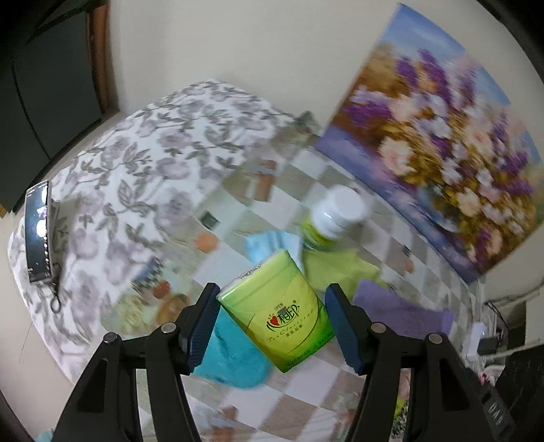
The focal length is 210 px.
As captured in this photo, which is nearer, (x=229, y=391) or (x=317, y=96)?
(x=229, y=391)

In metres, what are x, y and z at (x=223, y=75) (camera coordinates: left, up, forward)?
(0.138, 0.461, 0.470)

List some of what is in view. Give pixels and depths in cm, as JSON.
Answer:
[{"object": "table", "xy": [306, 384], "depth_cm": 22.7}, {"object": "flower painting", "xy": [442, 163], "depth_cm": 29.2}, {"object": "green tissue pack", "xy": [282, 312], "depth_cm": 10.8}]

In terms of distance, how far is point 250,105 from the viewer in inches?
17.22

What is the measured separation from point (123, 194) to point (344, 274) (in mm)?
373

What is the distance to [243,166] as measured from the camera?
333mm

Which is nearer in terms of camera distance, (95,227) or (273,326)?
(273,326)

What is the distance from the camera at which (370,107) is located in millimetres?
307

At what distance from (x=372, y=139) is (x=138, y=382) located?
55.2 cm

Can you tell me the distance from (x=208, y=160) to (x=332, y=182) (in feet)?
0.775

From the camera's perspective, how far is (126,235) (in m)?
0.250

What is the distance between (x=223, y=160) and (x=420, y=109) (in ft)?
1.251

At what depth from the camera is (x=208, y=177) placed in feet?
1.061

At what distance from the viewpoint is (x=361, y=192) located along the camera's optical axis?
39.8 centimetres

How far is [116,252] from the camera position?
0.773 ft

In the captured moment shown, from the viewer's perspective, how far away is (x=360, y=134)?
352 mm

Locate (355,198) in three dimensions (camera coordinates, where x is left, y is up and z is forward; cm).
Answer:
(-10.4, 4.4, 24.2)
